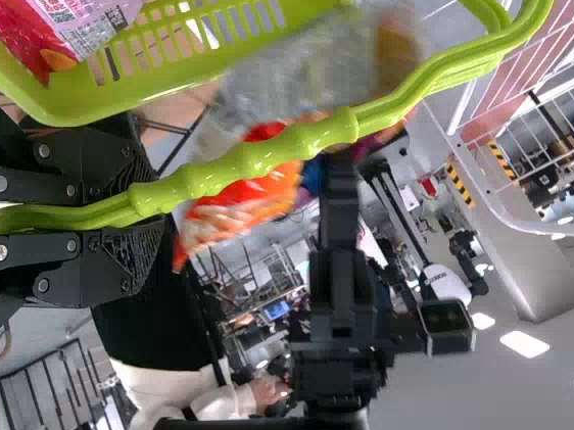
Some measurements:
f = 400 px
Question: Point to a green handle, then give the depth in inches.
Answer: 280,154, 6.1 inches

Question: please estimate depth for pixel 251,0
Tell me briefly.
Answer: About 13.0 inches from the camera.

